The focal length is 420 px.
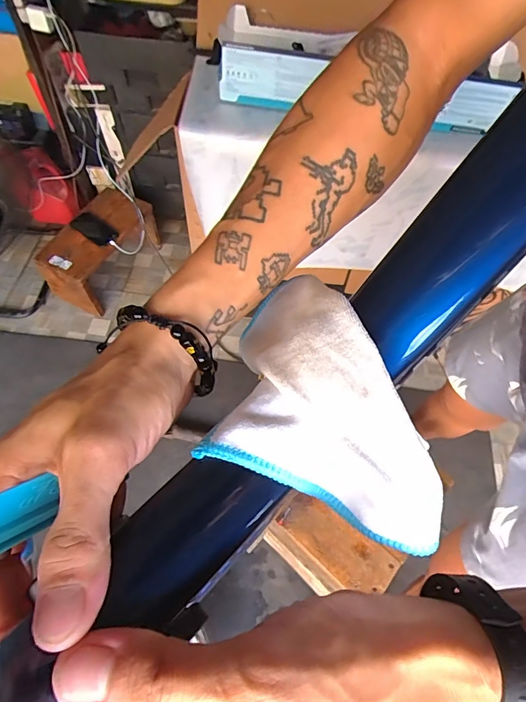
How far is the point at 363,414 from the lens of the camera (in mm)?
191

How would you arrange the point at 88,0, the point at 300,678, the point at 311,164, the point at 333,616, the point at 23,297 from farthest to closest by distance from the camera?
1. the point at 23,297
2. the point at 88,0
3. the point at 311,164
4. the point at 333,616
5. the point at 300,678

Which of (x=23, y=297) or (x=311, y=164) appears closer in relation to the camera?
(x=311, y=164)

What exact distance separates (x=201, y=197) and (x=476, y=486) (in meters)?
1.186

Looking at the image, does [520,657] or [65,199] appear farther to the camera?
[65,199]

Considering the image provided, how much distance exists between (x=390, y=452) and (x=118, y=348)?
0.136 meters

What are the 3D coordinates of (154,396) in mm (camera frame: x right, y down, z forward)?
(-49, 21, 186)

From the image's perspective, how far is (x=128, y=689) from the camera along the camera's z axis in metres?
0.132

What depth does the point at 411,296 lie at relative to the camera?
9.03 inches

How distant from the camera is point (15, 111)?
4.503ft

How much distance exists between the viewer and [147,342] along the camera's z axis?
0.658 ft

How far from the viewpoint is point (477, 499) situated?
1283 millimetres

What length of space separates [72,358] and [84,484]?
133.3 cm

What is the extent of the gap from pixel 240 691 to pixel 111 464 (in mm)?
87

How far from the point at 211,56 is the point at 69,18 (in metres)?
0.464

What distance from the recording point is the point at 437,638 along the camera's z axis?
158 millimetres

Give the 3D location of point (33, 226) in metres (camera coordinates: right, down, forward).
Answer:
(-0.894, -0.482, 1.616)

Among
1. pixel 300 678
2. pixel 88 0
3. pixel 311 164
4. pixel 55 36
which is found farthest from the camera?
pixel 55 36

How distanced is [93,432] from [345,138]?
20.7 cm

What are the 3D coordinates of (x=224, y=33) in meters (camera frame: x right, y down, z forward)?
(-0.090, -0.739, 0.967)

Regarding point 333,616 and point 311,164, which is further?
point 311,164

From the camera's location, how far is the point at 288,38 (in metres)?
0.997

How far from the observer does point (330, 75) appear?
24.8 cm
